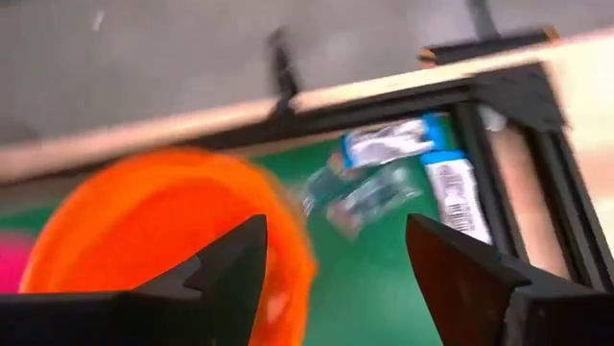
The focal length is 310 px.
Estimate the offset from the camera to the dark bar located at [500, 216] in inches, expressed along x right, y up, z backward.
(5.8, -1.3, -9.5)
